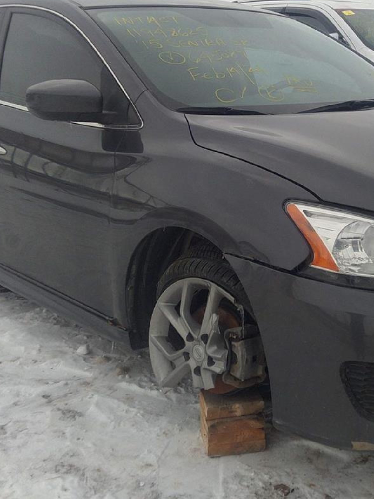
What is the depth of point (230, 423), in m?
2.449
